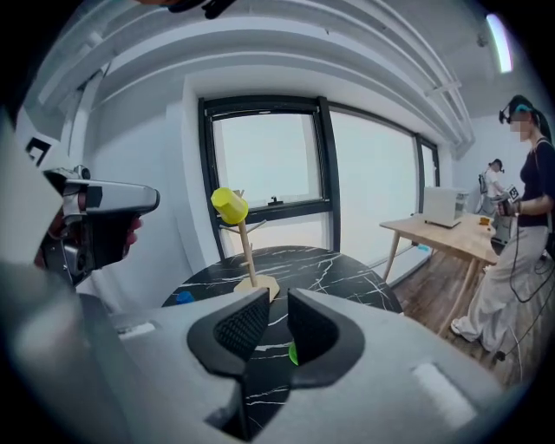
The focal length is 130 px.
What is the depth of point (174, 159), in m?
0.482
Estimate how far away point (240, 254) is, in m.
0.733
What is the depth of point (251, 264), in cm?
39.4
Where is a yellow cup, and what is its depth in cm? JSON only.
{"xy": [230, 205], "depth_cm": 26.2}
